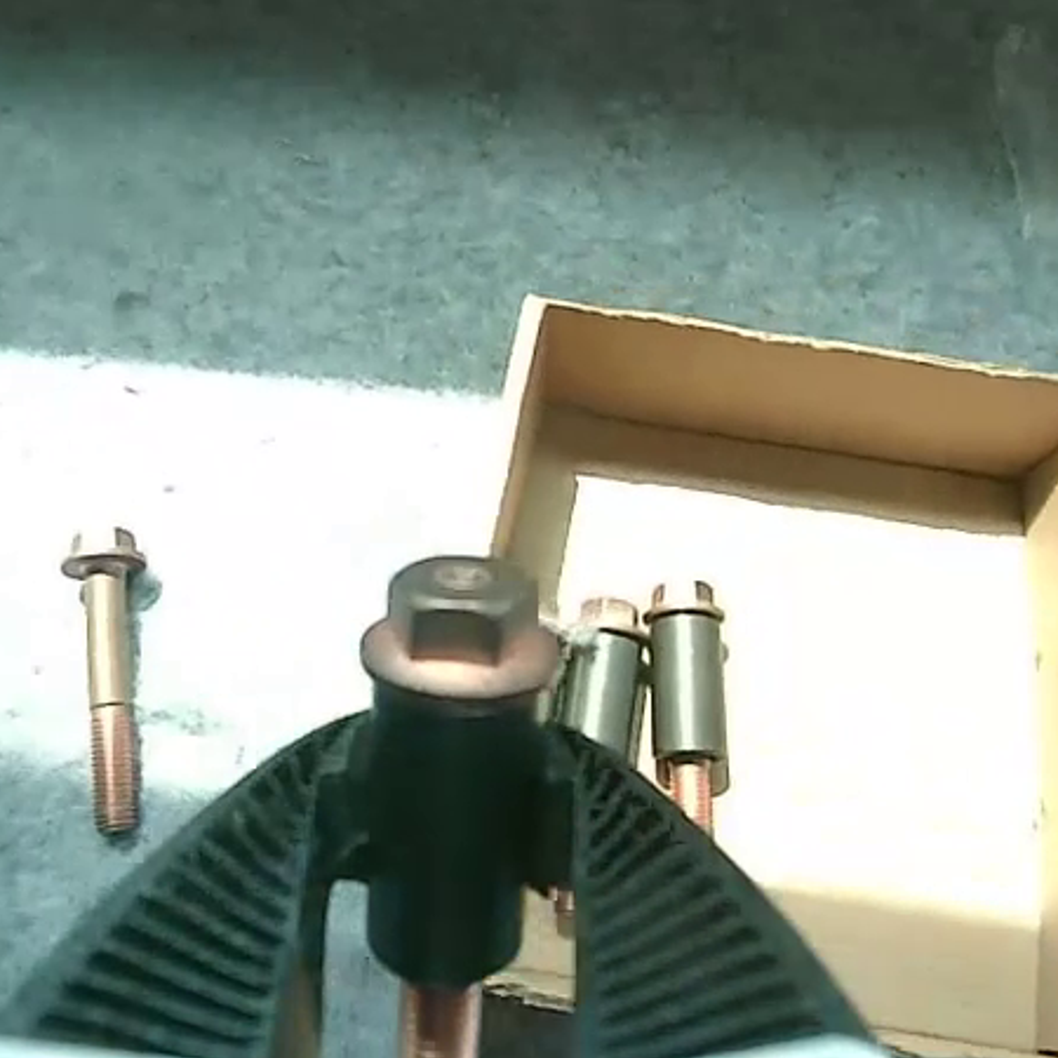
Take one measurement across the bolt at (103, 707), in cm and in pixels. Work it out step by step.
True span ≈ 7.0 cm
Edges: (103, 537), (103, 833)
Apparent span = 833 − 537 = 296 px
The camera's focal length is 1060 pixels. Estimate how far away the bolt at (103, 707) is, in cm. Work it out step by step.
Depth = focal length × true span ÷ apparent span = 1060 × 7.0 ÷ 296 = 25.1 cm
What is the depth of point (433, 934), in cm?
11.7
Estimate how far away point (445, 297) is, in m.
0.317
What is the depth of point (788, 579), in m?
0.281
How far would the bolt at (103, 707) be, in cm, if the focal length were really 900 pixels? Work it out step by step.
Depth = focal length × true span ÷ apparent span = 900 × 7.0 ÷ 296 = 21.3 cm
